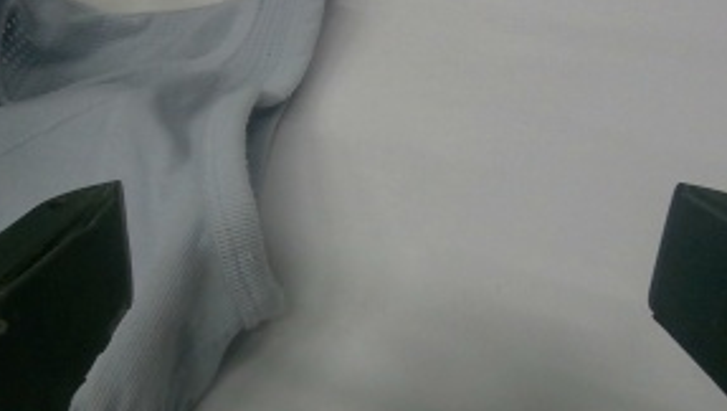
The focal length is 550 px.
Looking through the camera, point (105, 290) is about 0.08 metres away.
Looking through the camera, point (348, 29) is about 0.27 metres away.
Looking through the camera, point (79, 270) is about 0.07 metres away.
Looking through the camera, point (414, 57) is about 0.25 metres away.
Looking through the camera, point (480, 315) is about 0.17 metres away.
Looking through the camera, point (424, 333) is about 0.17 metres away.
